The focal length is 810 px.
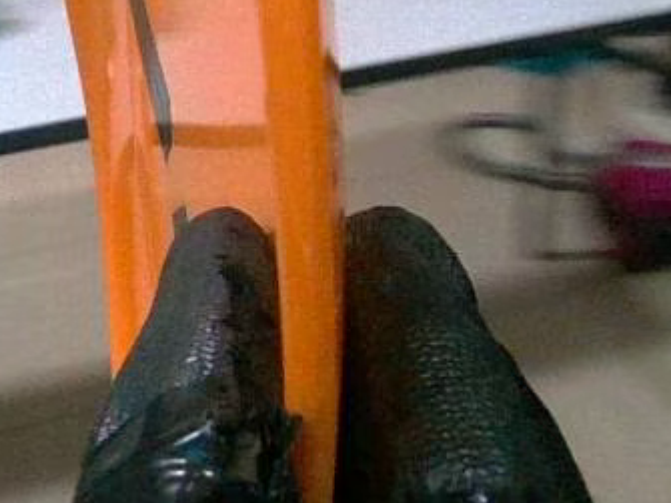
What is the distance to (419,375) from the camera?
6.8cm

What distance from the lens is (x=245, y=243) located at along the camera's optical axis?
79 mm

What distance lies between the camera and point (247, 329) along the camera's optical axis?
0.069m

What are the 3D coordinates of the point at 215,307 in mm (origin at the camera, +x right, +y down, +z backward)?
(-11, 5, -70)

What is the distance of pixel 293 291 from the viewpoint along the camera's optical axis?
0.211 ft

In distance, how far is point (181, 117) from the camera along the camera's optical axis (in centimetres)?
13.0

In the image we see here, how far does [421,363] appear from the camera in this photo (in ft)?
0.225

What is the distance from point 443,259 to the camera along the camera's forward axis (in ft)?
0.270

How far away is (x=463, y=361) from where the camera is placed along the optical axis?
0.069 metres

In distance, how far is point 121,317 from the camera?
0.180 meters
